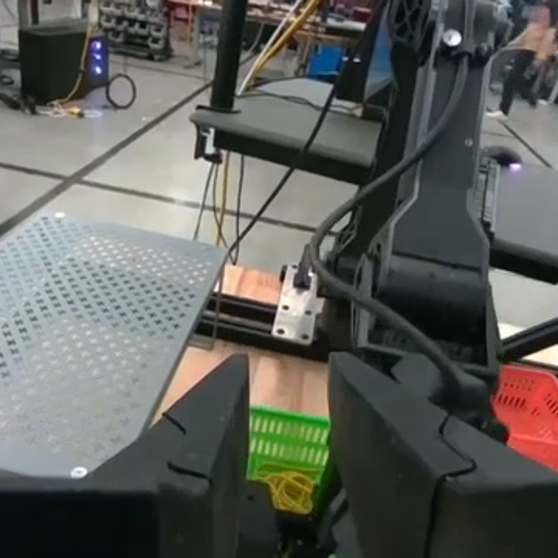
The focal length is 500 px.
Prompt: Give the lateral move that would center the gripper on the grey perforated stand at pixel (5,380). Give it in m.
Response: left: 0.176

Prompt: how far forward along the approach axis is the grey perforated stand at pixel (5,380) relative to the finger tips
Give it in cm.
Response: 20.3

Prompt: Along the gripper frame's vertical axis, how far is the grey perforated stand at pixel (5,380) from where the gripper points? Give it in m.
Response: down: 0.124

